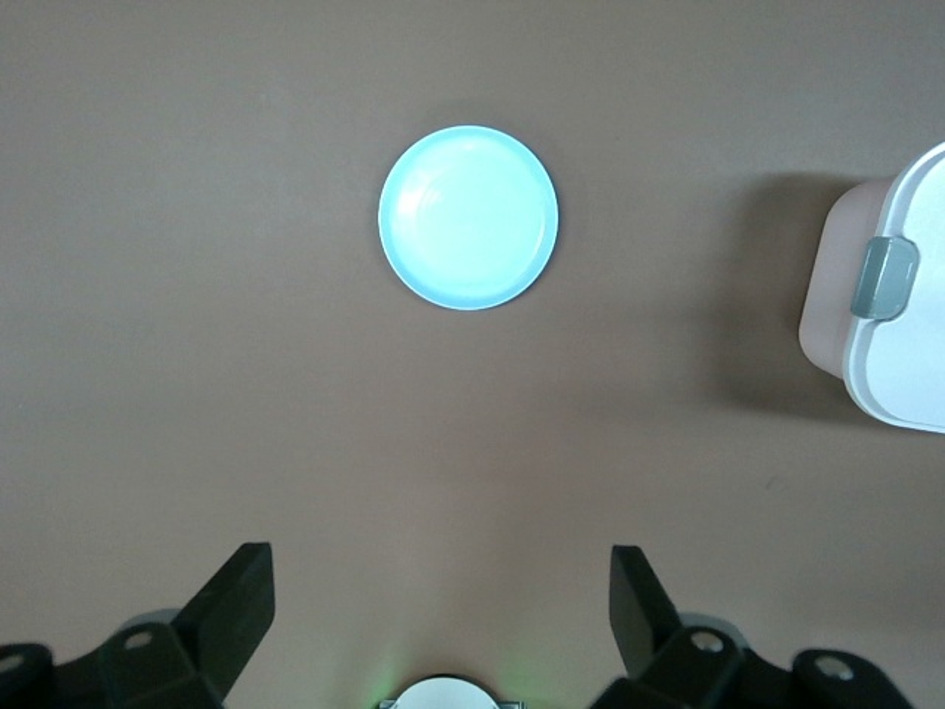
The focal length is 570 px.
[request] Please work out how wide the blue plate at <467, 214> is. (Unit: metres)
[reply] About 0.185 m.
